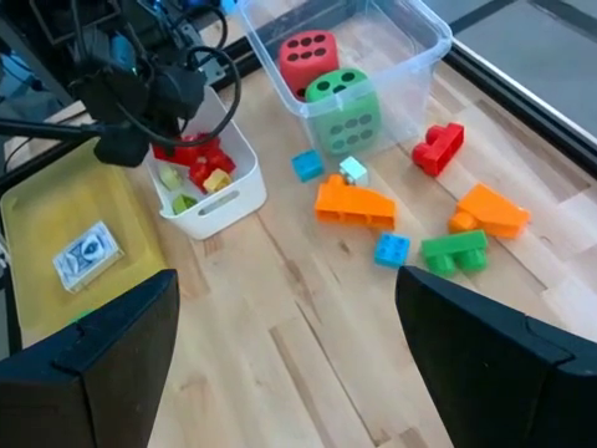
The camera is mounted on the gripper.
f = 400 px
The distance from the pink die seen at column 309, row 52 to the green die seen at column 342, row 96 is 17.3 centimeters.
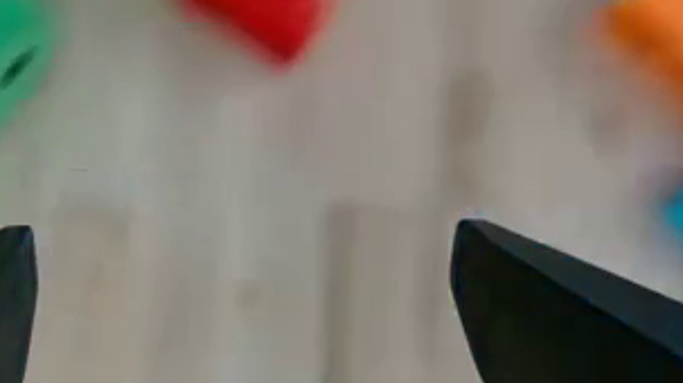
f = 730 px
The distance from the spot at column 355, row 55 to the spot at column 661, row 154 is 14.6 centimeters.
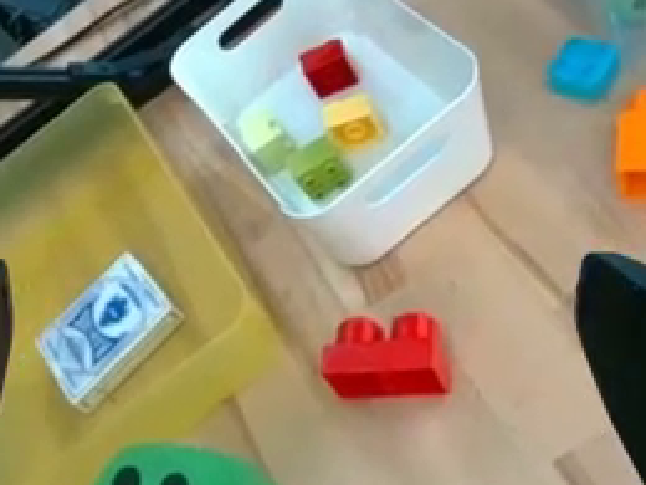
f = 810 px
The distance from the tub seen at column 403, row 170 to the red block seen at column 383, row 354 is 10.5 centimeters.
